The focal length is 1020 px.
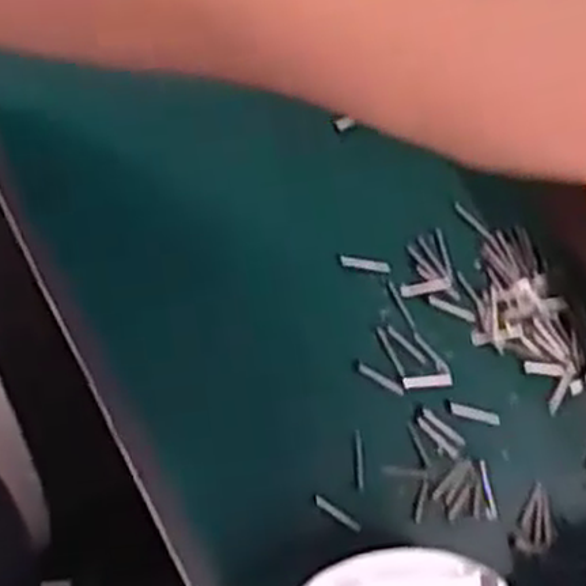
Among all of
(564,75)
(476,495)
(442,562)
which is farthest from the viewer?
(476,495)

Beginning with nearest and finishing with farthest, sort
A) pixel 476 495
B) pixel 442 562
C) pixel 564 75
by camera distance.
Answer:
pixel 564 75, pixel 442 562, pixel 476 495

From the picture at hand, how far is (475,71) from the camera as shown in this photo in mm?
292

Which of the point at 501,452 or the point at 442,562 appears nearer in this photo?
the point at 442,562

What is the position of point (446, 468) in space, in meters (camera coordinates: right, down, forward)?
(0.057, 0.065, 0.388)

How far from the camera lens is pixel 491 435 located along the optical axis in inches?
15.45

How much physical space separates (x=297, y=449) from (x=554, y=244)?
131 millimetres

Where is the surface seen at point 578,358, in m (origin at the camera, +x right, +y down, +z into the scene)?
(0.109, 0.024, 0.398)

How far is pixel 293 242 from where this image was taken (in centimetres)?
40.1

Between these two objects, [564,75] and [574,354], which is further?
[574,354]

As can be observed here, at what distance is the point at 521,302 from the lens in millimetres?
400

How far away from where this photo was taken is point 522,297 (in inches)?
15.79

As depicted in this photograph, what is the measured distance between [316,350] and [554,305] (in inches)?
3.70

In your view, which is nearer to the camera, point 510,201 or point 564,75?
point 564,75

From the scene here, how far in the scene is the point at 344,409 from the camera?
0.391 m

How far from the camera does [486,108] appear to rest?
0.967ft

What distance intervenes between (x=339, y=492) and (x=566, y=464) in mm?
86

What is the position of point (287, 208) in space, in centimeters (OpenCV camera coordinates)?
(-0.2, -3.4, 40.2)

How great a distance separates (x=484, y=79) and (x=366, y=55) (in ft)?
0.115

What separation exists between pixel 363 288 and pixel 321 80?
123mm

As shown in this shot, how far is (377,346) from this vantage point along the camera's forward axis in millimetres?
397

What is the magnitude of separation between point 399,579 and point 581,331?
0.413 feet

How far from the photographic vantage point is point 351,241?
402mm
